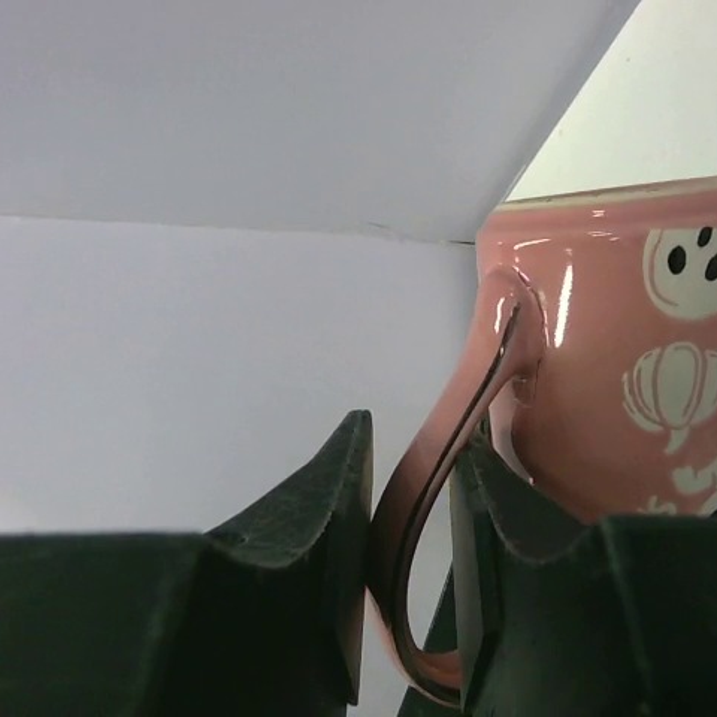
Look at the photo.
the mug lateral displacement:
right 5 cm
